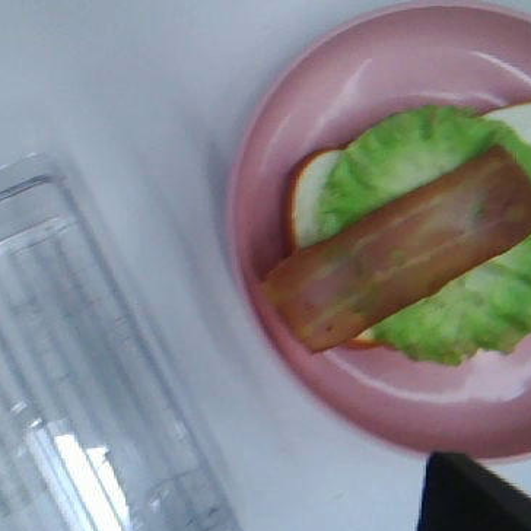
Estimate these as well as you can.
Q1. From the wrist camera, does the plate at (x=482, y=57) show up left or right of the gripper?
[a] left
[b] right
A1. b

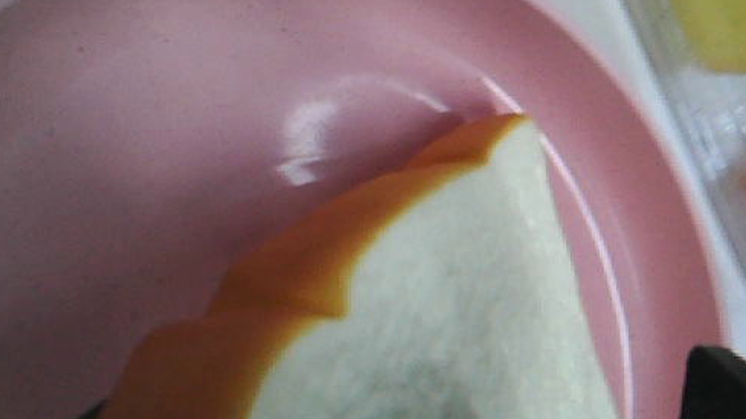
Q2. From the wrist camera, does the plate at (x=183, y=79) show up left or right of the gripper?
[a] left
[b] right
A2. a

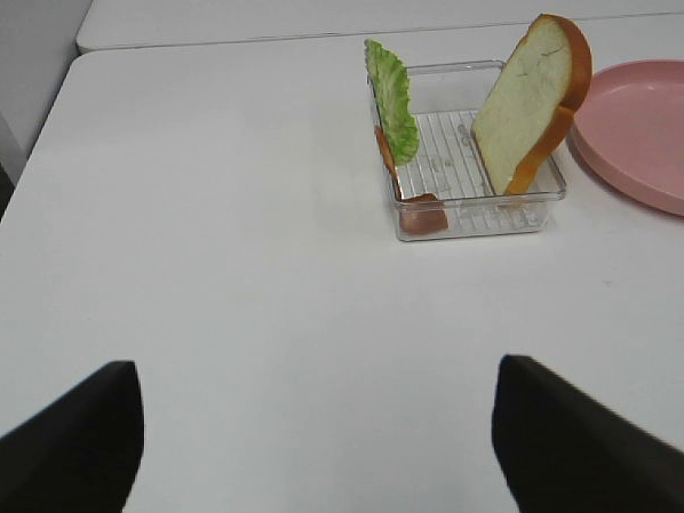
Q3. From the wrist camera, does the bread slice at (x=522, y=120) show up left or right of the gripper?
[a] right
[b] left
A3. a

